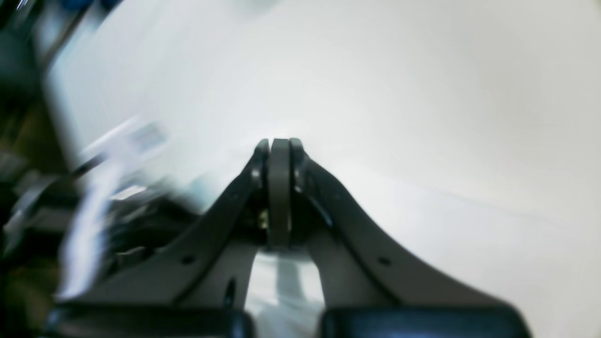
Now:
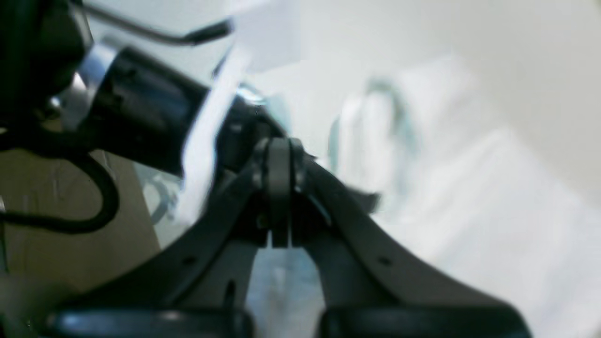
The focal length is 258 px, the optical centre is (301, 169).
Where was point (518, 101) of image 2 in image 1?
[380, 96]
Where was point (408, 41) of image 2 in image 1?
[292, 84]
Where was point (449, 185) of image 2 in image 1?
[349, 178]
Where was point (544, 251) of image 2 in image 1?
[439, 206]
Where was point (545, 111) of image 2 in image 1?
[402, 96]
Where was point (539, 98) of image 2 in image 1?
[395, 89]
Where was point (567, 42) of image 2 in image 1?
[401, 42]
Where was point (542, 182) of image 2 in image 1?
[418, 150]
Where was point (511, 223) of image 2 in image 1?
[405, 192]
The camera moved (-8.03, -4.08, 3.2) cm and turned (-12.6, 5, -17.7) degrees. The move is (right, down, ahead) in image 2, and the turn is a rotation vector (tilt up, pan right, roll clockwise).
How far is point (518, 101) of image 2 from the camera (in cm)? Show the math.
In image 1: (380, 96)
Lens distortion: small
With the camera's turn undone = (380, 96) rotated by (12.6, -5, 17.7) degrees = (390, 60)
Parallax in x = 390 − 518 = -128 px
Pixels from centre = 390 − 301 = 89 px
Depth = (focal length × move right − pixels from centre × move ahead) ÷ parallax = (258 × (-8.03) − 89 × 3.2) ÷ (-128) = (-2071.74 − 284.8) ÷ (-128) = -2356.54 ÷ (-128) = 18.4 cm
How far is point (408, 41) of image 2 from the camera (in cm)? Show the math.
In image 1: (292, 84)
Lens distortion: small
With the camera's turn undone = (292, 84) rotated by (12.6, -5, 17.7) degrees = (306, 13)
Parallax in x = 306 − 408 = -102 px
Pixels from centre = 306 − 301 = 5 px
Depth = (focal length × move right − pixels from centre × move ahead) ÷ parallax = (258 × (-8.03) − 5 × 3.2) ÷ (-102) = (-2071.74 − 16) ÷ (-102) = -2087.74 ÷ (-102) = 20.5 cm
